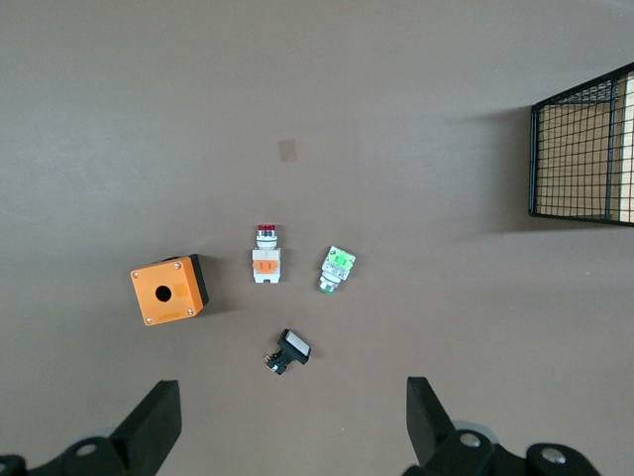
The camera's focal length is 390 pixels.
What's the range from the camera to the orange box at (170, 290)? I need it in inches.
19.9 inches
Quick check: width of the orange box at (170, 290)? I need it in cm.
8.8 centimetres
